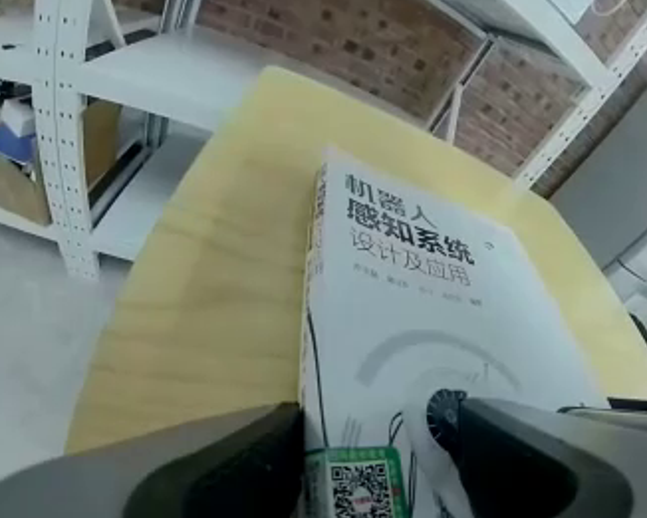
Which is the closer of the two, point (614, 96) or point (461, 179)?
point (461, 179)
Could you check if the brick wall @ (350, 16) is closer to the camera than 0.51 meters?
no
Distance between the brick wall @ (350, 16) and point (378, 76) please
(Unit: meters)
approx. 0.234 meters
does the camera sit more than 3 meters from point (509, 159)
no
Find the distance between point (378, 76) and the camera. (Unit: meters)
approx. 0.986 meters
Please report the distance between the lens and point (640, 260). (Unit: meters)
approx. 0.847 meters
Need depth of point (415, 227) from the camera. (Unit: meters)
approx. 0.154 meters
